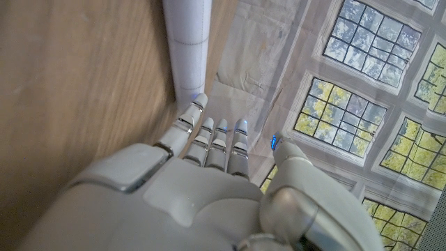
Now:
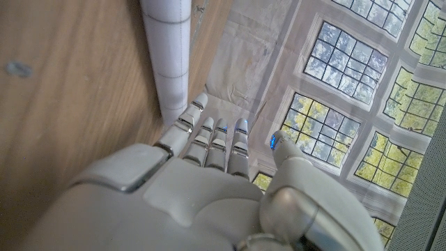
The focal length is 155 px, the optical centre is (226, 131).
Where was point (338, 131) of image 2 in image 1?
[361, 118]
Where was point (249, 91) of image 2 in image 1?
[264, 78]
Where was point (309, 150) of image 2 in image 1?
[329, 139]
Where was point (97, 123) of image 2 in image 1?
[104, 89]
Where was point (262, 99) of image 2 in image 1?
[277, 86]
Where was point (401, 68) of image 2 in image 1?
[438, 45]
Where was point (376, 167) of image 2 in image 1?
[406, 157]
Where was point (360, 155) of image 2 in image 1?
[387, 144]
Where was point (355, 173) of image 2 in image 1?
[381, 164]
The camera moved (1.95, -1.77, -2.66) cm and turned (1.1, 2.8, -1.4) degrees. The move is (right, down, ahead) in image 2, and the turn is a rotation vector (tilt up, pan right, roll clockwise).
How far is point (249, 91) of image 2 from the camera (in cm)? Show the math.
Same point in image 1: (264, 78)
Lens distortion: small
Corrected for the turn = (264, 78) rotated by (-1.1, -2.8, 1.4) degrees = (257, 83)
Shift in x = 257 - 249 = 8 px, too small to triangulate
Depth by eye ≈ 52.3 cm
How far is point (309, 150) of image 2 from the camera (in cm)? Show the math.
Same point in image 1: (329, 139)
Lens distortion: small
Corrected for the turn = (329, 139) rotated by (-1.1, -2.8, 1.4) degrees = (318, 144)
Shift in x = 318 - 309 = 9 px, too small to triangulate
Depth by eye ≈ 54.2 cm
